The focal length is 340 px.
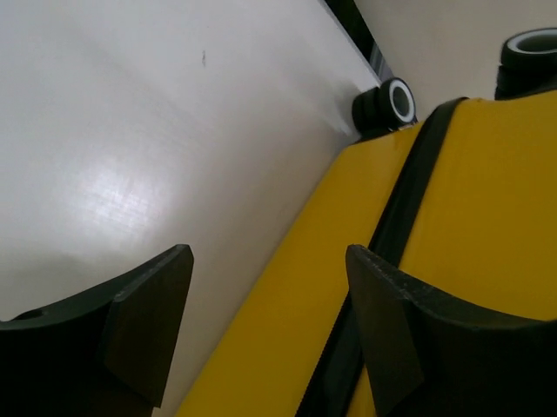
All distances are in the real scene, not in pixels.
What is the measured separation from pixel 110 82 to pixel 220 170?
89 mm

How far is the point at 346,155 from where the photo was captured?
31.3 centimetres

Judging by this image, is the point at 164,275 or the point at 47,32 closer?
the point at 164,275

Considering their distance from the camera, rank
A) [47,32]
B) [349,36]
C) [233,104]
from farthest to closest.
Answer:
[349,36]
[233,104]
[47,32]

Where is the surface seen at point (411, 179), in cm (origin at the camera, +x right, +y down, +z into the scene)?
(8.6, -2.1, 21.7)

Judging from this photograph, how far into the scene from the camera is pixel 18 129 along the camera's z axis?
16.5 cm

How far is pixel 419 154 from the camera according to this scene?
22.7 cm

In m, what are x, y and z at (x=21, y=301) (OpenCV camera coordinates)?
(-0.124, 0.043, 0.162)

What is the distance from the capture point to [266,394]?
0.176m

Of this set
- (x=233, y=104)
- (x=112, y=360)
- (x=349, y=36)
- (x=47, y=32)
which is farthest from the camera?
(x=349, y=36)

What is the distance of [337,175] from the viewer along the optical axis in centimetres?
30.4

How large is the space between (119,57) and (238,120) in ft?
0.307

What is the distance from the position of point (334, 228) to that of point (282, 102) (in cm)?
13.2

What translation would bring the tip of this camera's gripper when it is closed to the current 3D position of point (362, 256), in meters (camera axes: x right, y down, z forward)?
(0.037, 0.000, -0.024)

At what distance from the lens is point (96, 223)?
187 millimetres

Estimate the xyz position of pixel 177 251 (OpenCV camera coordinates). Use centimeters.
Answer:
(-3.9, 1.5, 13.2)

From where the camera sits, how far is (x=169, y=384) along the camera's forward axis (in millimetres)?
213

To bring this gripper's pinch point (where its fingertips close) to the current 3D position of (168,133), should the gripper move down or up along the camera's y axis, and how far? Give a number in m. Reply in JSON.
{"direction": "up", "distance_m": 0.068}

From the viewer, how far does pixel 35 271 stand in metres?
0.167

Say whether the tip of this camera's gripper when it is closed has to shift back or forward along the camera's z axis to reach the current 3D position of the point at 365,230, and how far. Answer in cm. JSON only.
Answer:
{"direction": "forward", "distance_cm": 6.9}

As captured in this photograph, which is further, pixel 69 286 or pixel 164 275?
pixel 69 286

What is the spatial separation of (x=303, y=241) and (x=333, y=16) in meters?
0.275

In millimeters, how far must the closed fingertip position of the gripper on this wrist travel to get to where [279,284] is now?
101

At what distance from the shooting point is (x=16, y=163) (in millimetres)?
164

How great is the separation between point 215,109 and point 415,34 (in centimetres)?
30.0

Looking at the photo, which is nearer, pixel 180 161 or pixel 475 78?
pixel 180 161
